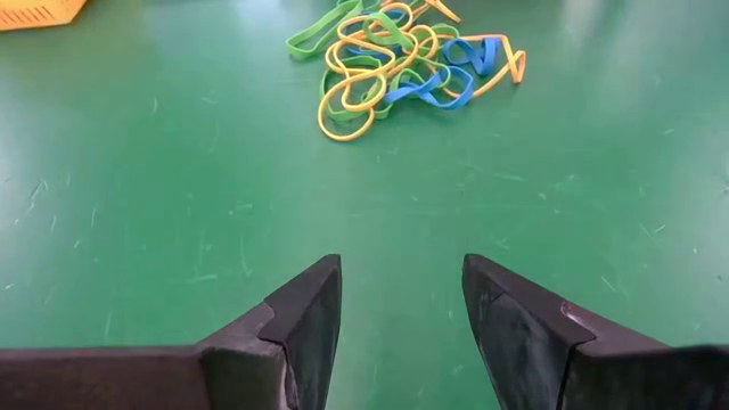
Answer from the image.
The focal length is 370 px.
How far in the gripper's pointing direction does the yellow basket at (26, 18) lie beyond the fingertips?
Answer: Around 26.4 centimeters
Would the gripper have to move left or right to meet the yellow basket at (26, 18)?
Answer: Left
